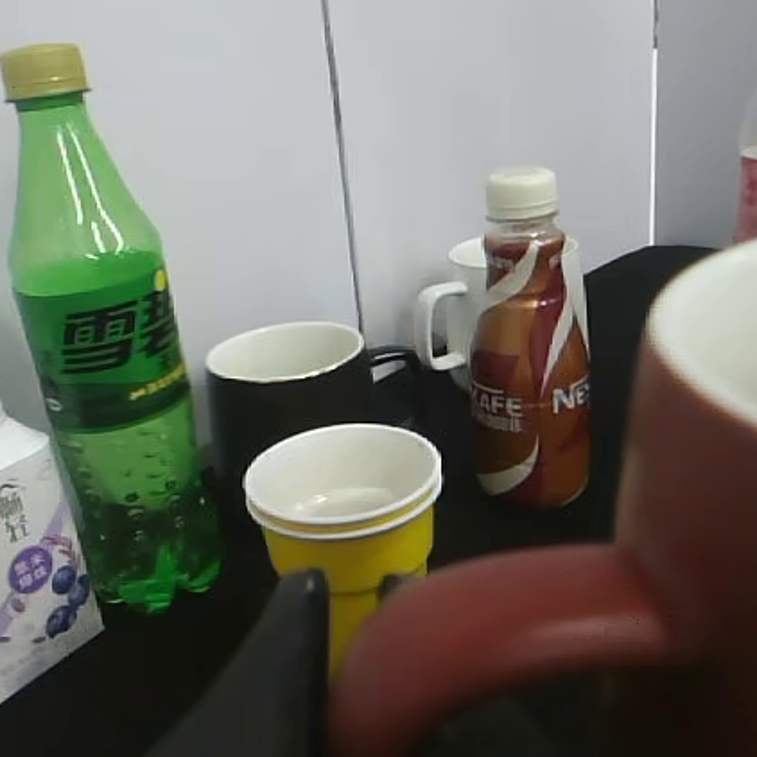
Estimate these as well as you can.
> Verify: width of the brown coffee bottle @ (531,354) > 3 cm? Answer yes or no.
Yes.
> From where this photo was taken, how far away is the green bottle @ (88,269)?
Around 33.2 cm.
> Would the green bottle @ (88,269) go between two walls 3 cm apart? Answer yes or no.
No.
